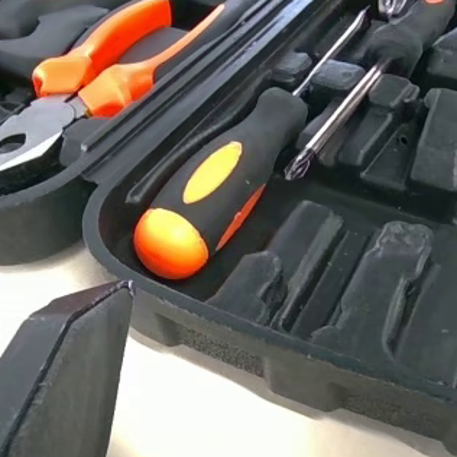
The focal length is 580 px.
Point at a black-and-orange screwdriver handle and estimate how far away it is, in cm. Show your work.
Location: (203, 204)
Edges: (192, 158), (253, 206)
Size in pixels = sqrt((253 - 192)^2 + (206 - 158)^2) = 78 px
Actual size: about 2.3 cm
Depth = focal length * actual size / size in pixels = 580 * 2.3 / 78 = 17.1 cm
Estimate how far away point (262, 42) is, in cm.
21.7
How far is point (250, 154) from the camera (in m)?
0.175
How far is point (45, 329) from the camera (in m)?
0.074
